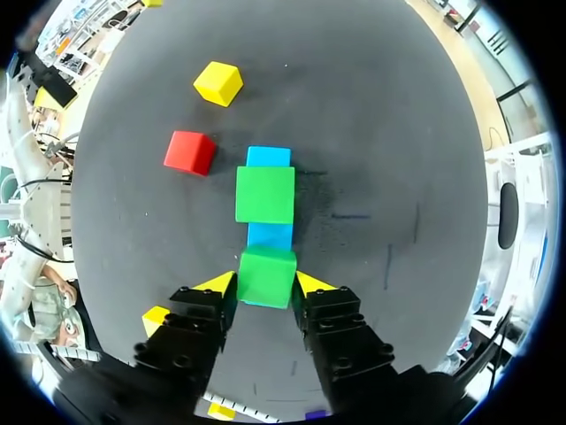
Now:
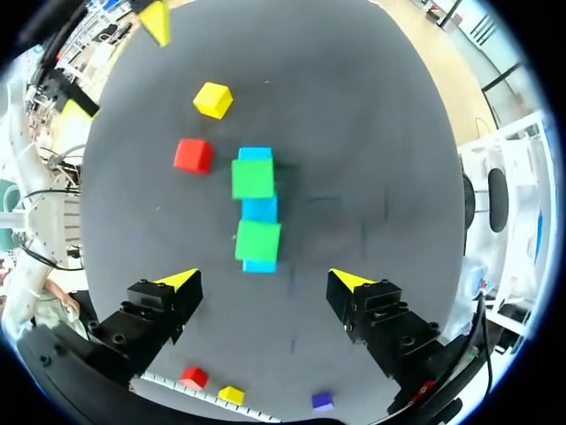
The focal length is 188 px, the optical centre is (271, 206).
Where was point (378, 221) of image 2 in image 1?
[405, 244]
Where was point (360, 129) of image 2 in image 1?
[394, 132]
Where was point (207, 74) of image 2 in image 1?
[213, 54]
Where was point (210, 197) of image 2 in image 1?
[208, 205]
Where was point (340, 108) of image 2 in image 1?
[373, 104]
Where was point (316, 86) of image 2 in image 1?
[344, 75]
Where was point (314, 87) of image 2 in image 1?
[342, 76]
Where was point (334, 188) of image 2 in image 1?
[362, 203]
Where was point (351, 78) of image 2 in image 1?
[383, 71]
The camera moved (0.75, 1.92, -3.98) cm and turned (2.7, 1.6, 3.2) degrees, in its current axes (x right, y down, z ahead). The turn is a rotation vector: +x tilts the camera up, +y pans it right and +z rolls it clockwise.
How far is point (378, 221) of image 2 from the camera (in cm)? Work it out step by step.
In image 1: (405, 244)
Lens distortion: too large to triangulate
Depth by eye: about 18.6 cm
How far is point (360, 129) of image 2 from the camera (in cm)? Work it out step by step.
In image 1: (394, 132)
Lens distortion: too large to triangulate
Depth by eye: about 19.1 cm
